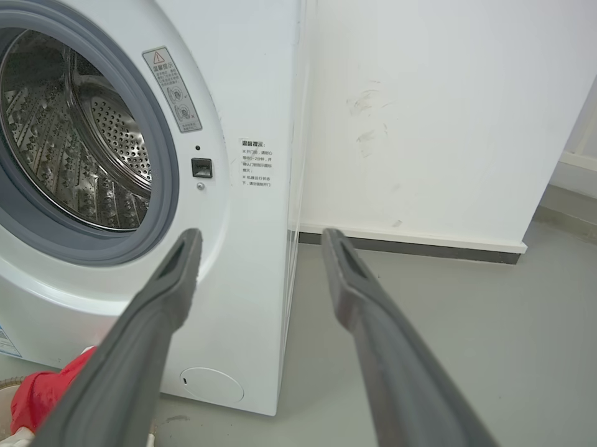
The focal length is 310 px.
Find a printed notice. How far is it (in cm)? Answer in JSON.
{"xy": [257, 156], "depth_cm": 30.2}
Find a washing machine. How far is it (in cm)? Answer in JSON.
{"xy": [86, 123], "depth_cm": 78.1}
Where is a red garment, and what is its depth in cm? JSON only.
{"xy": [44, 385], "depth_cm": 46.0}
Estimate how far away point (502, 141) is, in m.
0.77
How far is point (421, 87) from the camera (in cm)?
75.2
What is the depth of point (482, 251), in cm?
92.7
